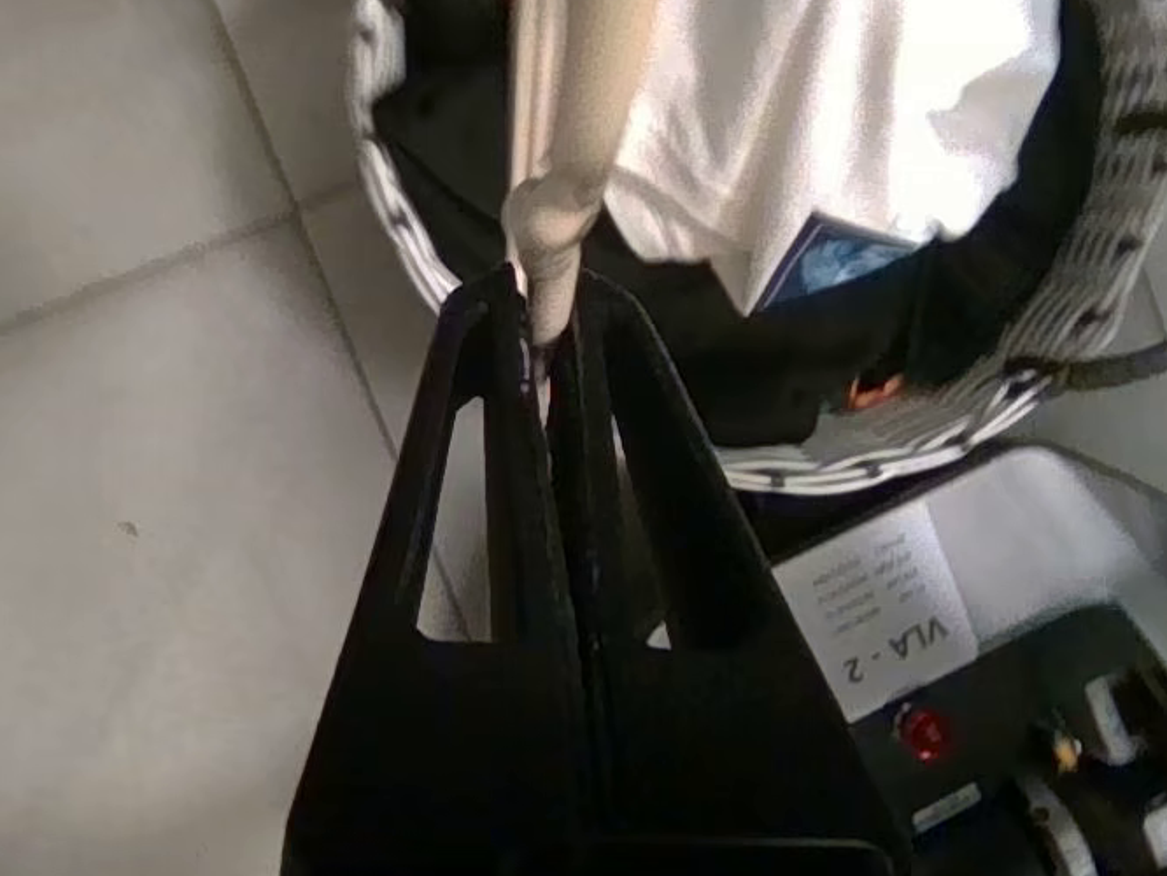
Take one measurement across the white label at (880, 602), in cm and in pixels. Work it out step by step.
True span ≈ 9.6 cm
Edges: (846, 532), (920, 686)
Span in pixels = sqrt((920 - 846)^2 + (686 - 532)^2) = 171 px
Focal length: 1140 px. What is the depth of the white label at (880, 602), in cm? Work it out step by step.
Distance = focal length * true span / span in pixels = 1140 * 9.6 / 171 = 64.0 cm
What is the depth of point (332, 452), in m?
0.818
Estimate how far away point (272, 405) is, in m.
0.811
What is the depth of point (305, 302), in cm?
81.1
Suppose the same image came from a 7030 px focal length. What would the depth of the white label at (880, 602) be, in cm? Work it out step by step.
Distance = focal length * true span / span in pixels = 7030 * 9.6 / 171 = 394.7 cm
